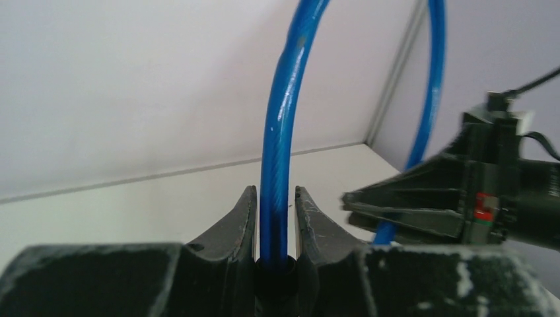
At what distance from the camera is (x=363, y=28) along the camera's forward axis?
2.418 feet

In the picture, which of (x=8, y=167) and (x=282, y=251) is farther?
(x=8, y=167)

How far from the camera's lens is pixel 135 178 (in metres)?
0.660

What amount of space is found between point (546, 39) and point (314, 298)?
794 mm

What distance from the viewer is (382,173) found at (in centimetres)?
84.7

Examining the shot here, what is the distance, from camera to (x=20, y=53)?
447mm

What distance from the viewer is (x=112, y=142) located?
0.595 m

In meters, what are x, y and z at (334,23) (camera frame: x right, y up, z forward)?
(0.129, 0.331, 0.687)

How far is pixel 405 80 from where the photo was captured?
86.5 cm

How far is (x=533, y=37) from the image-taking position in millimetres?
595

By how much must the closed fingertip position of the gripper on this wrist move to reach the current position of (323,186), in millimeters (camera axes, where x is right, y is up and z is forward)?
(111, -53, 596)

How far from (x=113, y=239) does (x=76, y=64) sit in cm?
31.6

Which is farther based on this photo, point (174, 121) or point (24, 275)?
point (174, 121)

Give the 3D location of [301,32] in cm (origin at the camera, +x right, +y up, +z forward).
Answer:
(0.8, 5.1, 11.2)

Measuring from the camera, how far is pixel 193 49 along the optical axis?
56.8cm

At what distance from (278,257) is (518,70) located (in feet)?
2.543

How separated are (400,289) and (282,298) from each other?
81mm

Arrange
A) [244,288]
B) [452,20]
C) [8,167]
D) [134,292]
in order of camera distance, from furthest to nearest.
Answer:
[452,20] > [8,167] > [244,288] > [134,292]

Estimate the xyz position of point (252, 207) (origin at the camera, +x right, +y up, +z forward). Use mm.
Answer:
(-11, -19, 113)

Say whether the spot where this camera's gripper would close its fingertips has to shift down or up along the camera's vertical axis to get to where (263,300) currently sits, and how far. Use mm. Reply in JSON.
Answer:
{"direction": "down", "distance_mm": 33}

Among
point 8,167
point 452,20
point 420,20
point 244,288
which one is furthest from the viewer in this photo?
point 420,20

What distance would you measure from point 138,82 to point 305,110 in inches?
16.86

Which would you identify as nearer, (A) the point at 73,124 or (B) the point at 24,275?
(B) the point at 24,275

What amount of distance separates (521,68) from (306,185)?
54.7 centimetres

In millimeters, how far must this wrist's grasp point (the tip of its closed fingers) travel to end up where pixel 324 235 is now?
67

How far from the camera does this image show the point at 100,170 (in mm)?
617

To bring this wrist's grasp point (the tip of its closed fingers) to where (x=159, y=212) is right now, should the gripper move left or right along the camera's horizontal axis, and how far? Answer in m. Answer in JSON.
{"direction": "left", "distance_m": 0.249}
